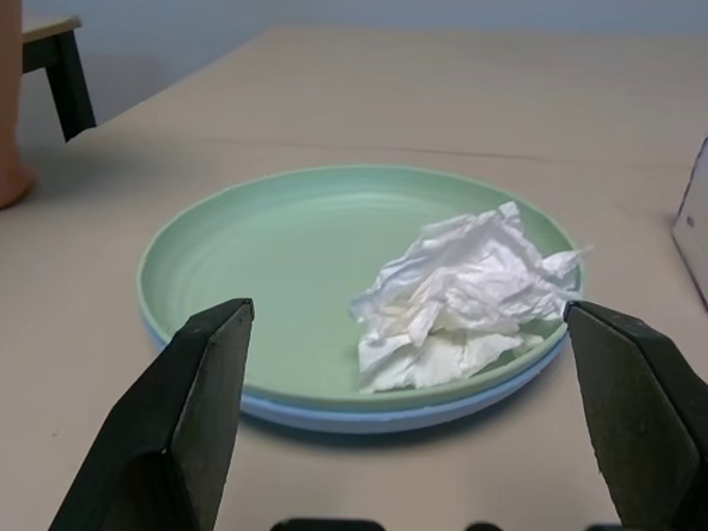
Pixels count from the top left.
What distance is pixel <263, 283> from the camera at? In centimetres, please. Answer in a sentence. Measured from the camera, pixel <263, 283> is 26.2 cm away.
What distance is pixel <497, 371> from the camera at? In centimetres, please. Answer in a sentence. Measured from the camera, pixel <497, 371> is 17.6 cm away.
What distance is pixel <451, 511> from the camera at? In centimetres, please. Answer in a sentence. Measured from the camera, pixel <451, 511> is 17.0 cm away.
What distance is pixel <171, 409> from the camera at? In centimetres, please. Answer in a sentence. Measured from the camera, pixel <171, 409> is 8.1 cm away.
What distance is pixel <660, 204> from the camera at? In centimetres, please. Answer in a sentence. Measured from the camera, pixel <660, 204> is 35.0 cm away.
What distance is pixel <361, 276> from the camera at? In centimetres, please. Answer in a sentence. Measured from the camera, pixel <361, 276> is 27.4 cm away.
